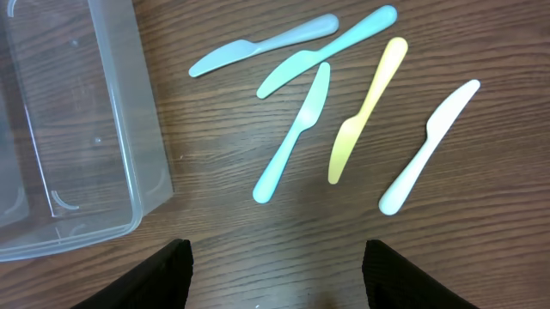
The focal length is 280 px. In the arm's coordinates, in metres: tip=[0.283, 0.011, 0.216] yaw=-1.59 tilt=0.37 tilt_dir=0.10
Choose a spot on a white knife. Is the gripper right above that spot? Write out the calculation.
White knife: at (445, 114)
Going straight down, the gripper lands at: (282, 172)
Error right in the image ≈ 0.176 m
Error up in the image ≈ 0.065 m
Image right, in the arm's axes = (cos(yaw), sin(yaw)) = (cos(-1.59), sin(-1.59)) = (-0.019, -1.000)
Image up, in the arm's axes = (-sin(yaw), cos(yaw)) = (1.000, -0.019)
Move = error right * image right + error up * image up = 0.176 * (-0.019, -1.000) + 0.065 * (1.000, -0.019) = (0.062, -0.177) m
Target = tip + move = (0.283, 0.011) + (0.062, -0.177) = (0.345, -0.166) m
Length of the move = sqrt(0.062^2 + (-0.177)^2) = 0.188 m
Lined up (within 0.02 m)? 0.188 >= 0.02, so no
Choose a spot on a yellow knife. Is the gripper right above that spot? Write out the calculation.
Yellow knife: at (396, 48)
Going straight down, the gripper lands at: (282, 172)
Error right in the image ≈ 0.121 m
Error up in the image ≈ 0.136 m
Image right, in the arm's axes = (cos(yaw), sin(yaw)) = (cos(-1.59), sin(-1.59)) = (-0.019, -1.000)
Image up, in the arm's axes = (-sin(yaw), cos(yaw)) = (1.000, -0.019)
Move = error right * image right + error up * image up = 0.121 * (-0.019, -1.000) + 0.136 * (1.000, -0.019) = (0.134, -0.124) m
Target = tip + move = (0.283, 0.011) + (0.134, -0.124) = (0.417, -0.113) m
Length of the move = sqrt(0.134^2 + (-0.124)^2) = 0.183 m
Lined up (within 0.02 m)? 0.183 >= 0.02, so no
